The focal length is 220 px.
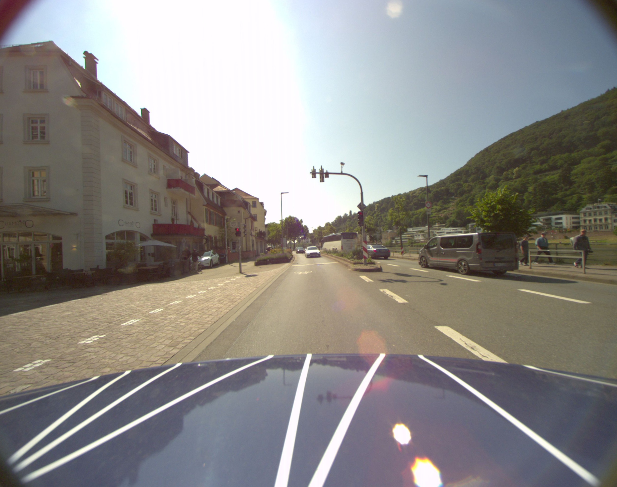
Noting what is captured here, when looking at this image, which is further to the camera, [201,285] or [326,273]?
[326,273]

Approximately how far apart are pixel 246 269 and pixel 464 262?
14225 millimetres

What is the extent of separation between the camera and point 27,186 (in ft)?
41.9

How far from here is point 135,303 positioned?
685cm

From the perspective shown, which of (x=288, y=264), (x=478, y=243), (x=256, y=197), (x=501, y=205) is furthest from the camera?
(x=256, y=197)

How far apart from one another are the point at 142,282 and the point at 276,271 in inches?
300

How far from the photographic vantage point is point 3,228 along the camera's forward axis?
12.7m

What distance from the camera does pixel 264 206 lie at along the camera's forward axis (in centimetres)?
6738

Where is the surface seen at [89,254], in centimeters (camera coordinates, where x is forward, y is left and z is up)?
(1286, 1310, -49)

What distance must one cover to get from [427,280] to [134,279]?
14043 millimetres

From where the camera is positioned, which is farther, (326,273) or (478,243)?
(326,273)

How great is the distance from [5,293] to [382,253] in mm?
24227

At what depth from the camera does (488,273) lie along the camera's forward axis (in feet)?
28.7

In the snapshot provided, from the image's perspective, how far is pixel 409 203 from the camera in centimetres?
2530

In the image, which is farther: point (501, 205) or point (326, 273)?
point (501, 205)

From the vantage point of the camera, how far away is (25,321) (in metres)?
5.39

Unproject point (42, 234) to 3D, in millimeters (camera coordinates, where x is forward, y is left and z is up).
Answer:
(12855, 15863, 669)

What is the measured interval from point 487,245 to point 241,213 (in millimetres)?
30853

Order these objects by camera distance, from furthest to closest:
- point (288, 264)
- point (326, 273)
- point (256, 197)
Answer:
1. point (256, 197)
2. point (288, 264)
3. point (326, 273)

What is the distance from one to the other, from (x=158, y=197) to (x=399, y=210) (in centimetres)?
2539

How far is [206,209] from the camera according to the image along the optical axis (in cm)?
2546

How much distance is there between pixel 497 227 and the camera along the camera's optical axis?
14358 millimetres

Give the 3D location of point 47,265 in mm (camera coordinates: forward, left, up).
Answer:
(13174, 15980, -1158)
